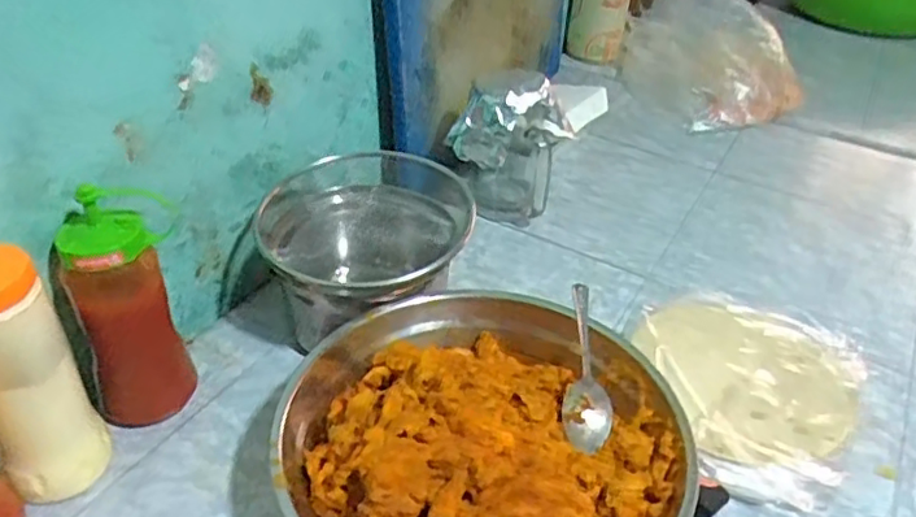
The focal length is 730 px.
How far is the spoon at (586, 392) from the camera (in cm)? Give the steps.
Edges: (588, 287), (588, 454)
Actual size across the line of sight ~ 13.3 cm
Size in pixels = 454 - 287 = 167 px
Depth = focal length * actual size / size in pixels = 730 * 13.3 / 167 = 58.1 cm
